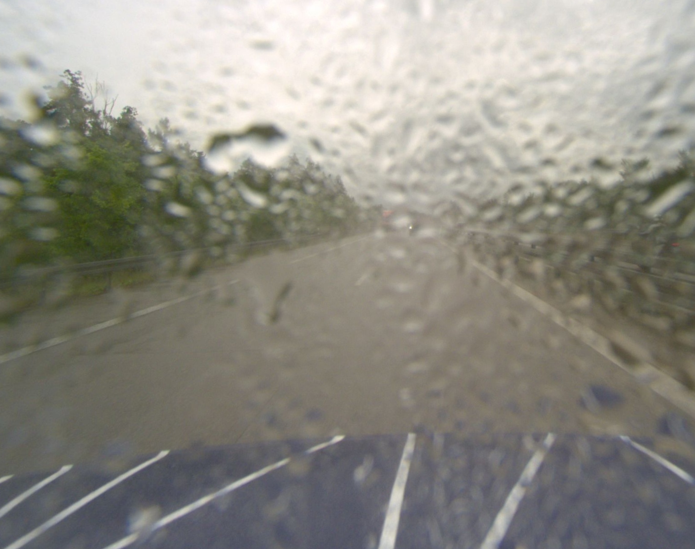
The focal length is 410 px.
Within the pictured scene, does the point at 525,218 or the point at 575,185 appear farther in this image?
the point at 525,218

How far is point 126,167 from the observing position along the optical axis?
15.7 meters

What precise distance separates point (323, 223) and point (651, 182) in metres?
35.6

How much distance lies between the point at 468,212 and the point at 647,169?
36849mm

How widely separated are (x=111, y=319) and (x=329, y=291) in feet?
14.0

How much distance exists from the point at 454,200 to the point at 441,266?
10931mm

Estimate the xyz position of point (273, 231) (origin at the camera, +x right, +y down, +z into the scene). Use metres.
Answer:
(-5.53, -3.59, 34.09)

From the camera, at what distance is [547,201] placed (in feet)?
175

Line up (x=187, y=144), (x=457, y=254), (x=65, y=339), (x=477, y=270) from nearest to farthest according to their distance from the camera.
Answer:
(x=65, y=339)
(x=477, y=270)
(x=457, y=254)
(x=187, y=144)

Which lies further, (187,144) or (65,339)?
(187,144)

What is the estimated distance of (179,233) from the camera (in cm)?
2111

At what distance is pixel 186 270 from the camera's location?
17100 mm

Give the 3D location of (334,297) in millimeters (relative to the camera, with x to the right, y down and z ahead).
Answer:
(-211, 477, 9620)

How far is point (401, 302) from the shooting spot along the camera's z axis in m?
8.32

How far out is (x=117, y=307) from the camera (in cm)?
1013

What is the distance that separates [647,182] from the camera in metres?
30.3

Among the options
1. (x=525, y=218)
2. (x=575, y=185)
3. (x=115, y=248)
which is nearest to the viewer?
(x=115, y=248)

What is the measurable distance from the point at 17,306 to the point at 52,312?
2.24m

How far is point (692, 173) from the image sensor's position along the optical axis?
2430 centimetres

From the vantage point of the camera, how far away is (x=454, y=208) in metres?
3.73

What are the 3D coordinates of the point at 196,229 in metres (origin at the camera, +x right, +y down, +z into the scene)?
(-7.56, -2.50, 22.90)

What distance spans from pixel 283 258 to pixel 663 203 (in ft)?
93.5

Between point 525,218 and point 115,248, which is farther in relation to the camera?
point 525,218
